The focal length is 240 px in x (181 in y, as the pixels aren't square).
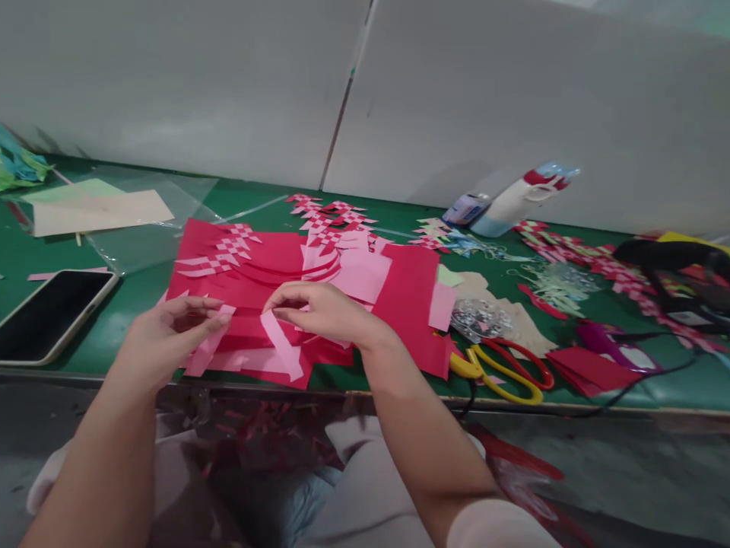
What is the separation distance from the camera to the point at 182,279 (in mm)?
306

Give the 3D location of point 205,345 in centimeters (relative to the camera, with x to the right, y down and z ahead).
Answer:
(-16.5, 10.0, 22.2)

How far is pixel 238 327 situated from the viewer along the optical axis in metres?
0.297

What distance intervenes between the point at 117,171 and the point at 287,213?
422mm

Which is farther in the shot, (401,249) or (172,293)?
(401,249)

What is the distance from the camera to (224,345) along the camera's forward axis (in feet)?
0.901

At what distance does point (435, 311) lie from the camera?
40.3 cm

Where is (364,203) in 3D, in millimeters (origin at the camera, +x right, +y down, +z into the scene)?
(-5, -232, 630)

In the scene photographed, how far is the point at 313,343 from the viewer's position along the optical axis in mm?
311

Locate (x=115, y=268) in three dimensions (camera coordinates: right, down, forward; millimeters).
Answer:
(-371, -13, 288)

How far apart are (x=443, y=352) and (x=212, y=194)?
23.08 inches

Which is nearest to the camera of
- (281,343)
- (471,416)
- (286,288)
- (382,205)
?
(281,343)

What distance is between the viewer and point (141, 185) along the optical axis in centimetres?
43.4

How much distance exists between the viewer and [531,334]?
1.490 ft

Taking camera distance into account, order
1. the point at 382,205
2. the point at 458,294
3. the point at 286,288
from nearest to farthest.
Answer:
the point at 286,288 → the point at 458,294 → the point at 382,205

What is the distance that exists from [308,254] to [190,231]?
20.9cm

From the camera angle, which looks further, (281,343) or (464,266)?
(464,266)

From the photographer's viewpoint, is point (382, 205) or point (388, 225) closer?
point (388, 225)

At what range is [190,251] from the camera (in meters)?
0.335

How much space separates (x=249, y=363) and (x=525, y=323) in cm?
43.8

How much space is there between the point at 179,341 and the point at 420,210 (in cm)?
65.6

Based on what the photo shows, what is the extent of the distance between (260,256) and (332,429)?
1.275 ft

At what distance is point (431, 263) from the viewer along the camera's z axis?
49.6cm
